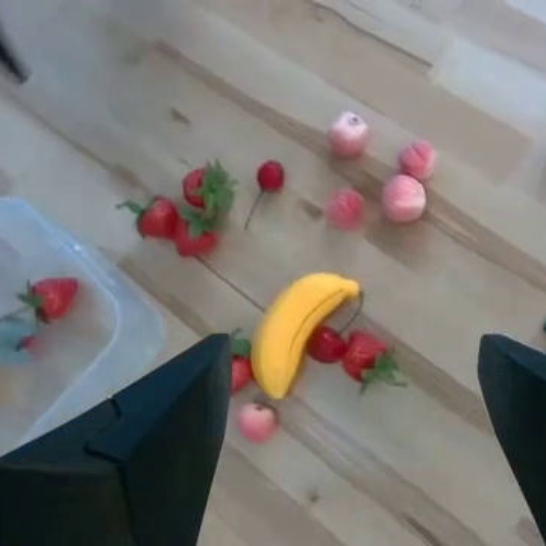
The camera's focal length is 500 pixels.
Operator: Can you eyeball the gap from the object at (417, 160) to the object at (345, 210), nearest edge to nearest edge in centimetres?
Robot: Approx. 3.4 cm.
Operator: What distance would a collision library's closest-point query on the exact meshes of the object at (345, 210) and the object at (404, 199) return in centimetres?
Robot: Approx. 1.6 cm.
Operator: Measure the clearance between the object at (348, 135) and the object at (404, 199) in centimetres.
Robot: Approx. 3.7 cm.
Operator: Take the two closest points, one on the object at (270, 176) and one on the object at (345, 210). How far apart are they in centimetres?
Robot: Approx. 3.8 cm.
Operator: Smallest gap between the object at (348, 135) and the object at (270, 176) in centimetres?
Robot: Approx. 4.0 cm.
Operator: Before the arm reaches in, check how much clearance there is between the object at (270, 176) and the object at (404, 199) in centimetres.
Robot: Approx. 7.6 cm.
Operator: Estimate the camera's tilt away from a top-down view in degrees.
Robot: Approx. 20 degrees.
